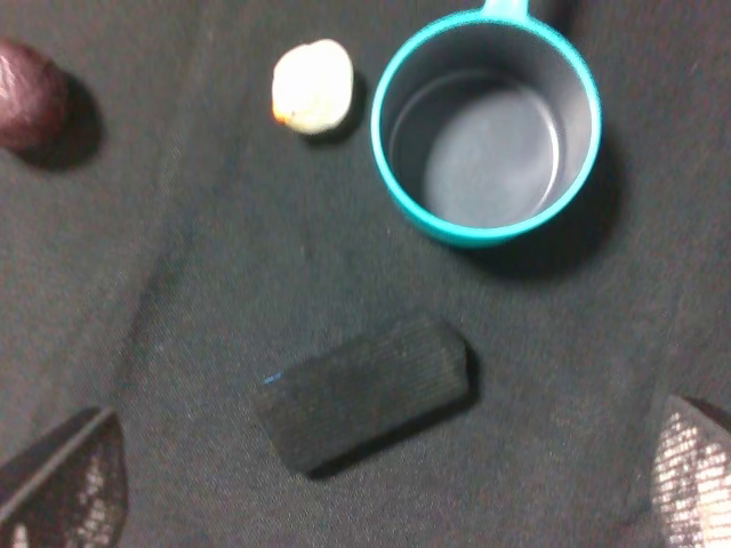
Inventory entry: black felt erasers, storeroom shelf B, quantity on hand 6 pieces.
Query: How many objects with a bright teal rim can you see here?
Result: There is one object with a bright teal rim.
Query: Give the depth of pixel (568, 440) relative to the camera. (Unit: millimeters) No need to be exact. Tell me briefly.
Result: 398 millimeters from the camera.
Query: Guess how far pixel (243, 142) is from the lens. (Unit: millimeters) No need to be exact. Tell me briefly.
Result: 418 millimeters, roughly.
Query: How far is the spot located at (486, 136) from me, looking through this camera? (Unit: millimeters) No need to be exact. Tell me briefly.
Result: Around 412 millimeters.
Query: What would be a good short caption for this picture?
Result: Assorted objects on dark cloth
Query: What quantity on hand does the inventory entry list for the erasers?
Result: 6 pieces
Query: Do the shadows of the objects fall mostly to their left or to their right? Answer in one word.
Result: Right
